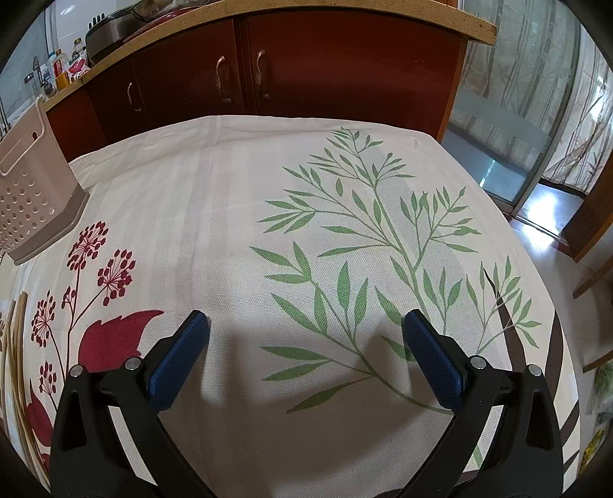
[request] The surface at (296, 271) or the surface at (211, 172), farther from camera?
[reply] The surface at (211, 172), it's more distant.
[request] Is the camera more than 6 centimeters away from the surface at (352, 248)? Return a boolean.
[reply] true
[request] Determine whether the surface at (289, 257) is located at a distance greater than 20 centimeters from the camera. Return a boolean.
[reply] false
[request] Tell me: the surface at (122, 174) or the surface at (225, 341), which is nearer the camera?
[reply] I'd say the surface at (225, 341).
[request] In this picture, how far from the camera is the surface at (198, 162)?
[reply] About 19.9 centimeters from the camera.
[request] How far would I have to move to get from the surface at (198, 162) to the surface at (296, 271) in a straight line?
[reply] Roughly 15.5 centimeters in a straight line.
